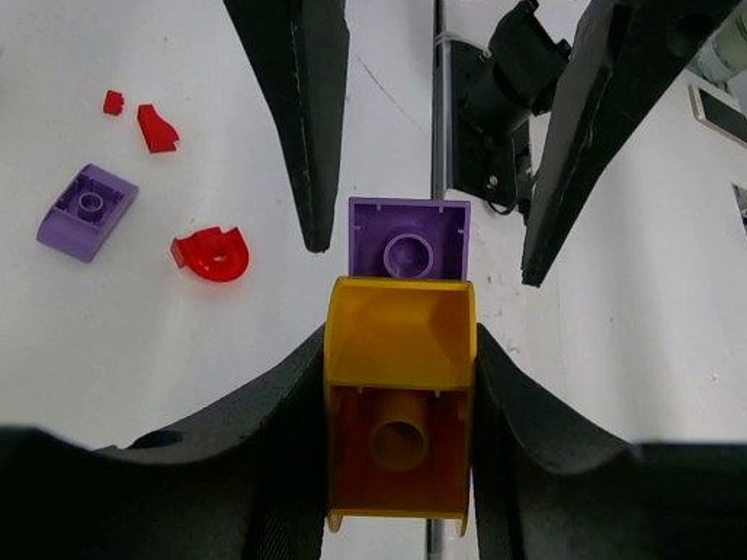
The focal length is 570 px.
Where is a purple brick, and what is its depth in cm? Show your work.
Location: (82, 218)
Endpoints: (60, 250), (112, 175)
Size in the image = sqrt((112 - 60)**2 + (250 - 175)**2) = 91 px
Real size ~ 5.7 cm
Depth = focal length * real size / size in the image = 570 * 5.7 / 91 = 35.7 cm
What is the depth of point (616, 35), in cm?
10.9
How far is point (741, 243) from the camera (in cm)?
79.9
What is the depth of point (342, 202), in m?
0.479
